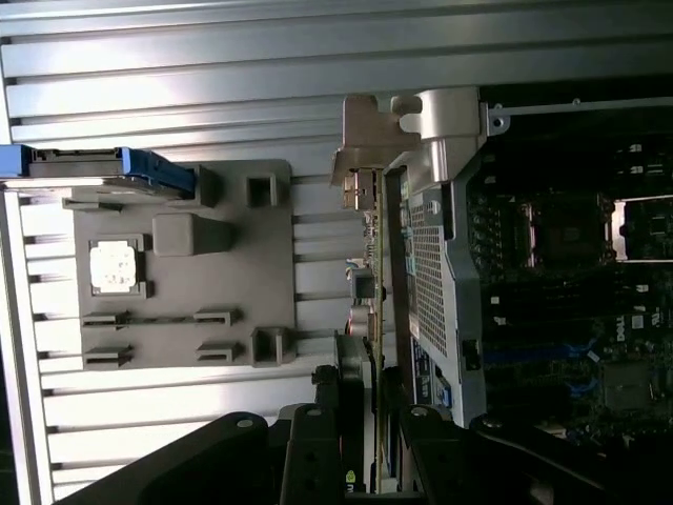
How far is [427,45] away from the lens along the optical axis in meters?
0.41

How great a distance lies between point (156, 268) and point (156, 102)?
0.17m

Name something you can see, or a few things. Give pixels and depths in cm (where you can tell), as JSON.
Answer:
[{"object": "gpu", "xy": [372, 262]}, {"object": "grey fixture", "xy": [252, 210], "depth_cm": 41.6}]

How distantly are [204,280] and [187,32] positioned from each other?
250 mm

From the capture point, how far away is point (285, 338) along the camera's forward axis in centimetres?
40.8

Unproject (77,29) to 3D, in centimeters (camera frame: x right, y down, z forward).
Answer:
(-25.9, -22.8, 41.0)

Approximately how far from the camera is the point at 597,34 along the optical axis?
1.350 feet

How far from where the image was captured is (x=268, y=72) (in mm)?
414

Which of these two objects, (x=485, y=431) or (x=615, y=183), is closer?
(x=485, y=431)

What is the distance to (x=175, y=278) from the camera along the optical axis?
1.369 ft

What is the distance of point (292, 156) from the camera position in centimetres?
41.9

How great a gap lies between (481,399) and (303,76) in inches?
13.23

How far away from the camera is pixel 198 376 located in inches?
16.96

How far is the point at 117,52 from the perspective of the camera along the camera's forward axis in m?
0.41

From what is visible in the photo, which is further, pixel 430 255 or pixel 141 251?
pixel 141 251

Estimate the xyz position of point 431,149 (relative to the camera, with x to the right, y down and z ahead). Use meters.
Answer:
(0.062, -0.069, 0.264)

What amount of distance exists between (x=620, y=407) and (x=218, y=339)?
0.42m
